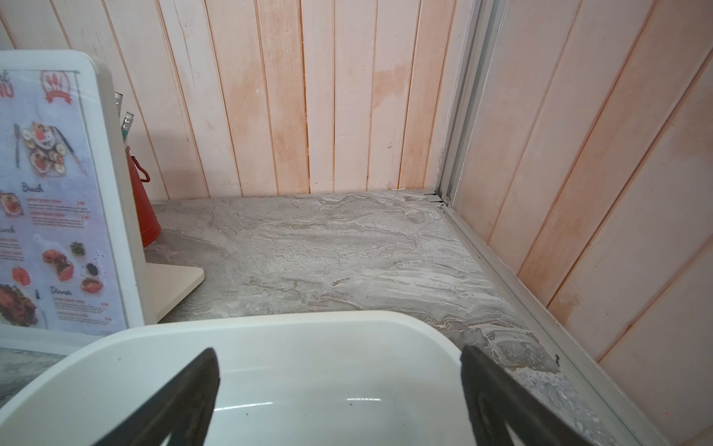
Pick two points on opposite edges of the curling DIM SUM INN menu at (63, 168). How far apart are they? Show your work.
Actual size ≈ 20.1 cm
Opposite edges: (63, 71), (63, 330)
Apparent size = 330 − 71 = 259 px
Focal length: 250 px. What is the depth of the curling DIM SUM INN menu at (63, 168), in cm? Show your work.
Depth = focal length × actual size ÷ apparent size = 250 × 20.1 ÷ 259 = 19.4 cm
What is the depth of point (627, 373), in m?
0.231
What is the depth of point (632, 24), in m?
0.231
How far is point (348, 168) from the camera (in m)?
0.491
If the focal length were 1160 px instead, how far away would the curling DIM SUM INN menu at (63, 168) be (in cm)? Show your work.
Depth = focal length × actual size ÷ apparent size = 1160 × 20.1 ÷ 259 = 90.0 cm
